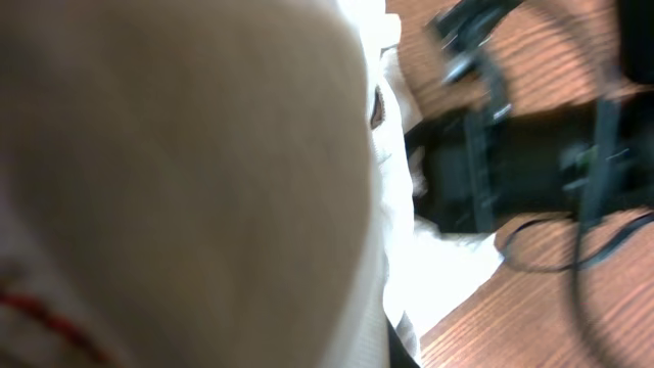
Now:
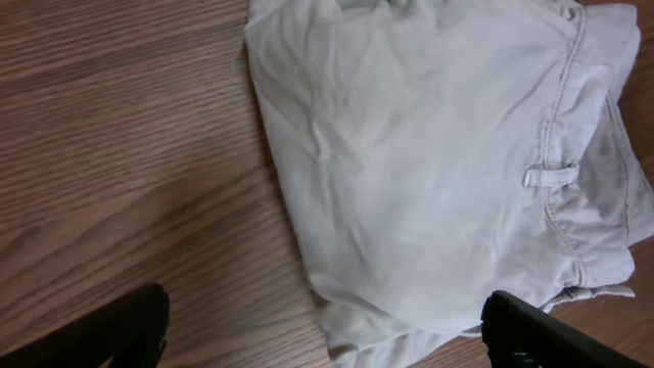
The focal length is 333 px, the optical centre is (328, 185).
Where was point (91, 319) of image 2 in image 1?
on the gripper
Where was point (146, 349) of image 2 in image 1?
on the gripper
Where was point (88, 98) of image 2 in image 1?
out of view
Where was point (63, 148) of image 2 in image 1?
out of view
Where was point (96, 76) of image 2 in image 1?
out of view
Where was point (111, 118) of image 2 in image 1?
out of view
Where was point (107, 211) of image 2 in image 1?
out of view
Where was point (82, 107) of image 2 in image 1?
out of view
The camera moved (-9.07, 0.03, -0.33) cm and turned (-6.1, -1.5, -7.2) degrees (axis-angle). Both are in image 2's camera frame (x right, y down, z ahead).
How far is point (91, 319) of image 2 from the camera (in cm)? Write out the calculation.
In image 1: it moves with the camera, so can't triangulate
Depth by eye ≈ 6.9 cm
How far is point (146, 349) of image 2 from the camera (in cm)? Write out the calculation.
In image 1: it moves with the camera, so can't triangulate
Depth by eye ≈ 8.5 cm
